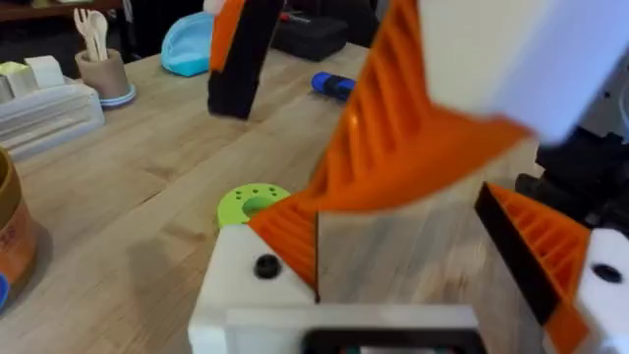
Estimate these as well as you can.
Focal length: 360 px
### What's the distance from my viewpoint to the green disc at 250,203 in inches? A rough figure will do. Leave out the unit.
16

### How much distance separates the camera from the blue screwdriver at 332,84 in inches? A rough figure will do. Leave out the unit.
26

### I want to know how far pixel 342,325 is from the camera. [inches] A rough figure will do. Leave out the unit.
4

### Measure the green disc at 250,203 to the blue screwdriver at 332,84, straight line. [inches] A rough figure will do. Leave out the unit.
13

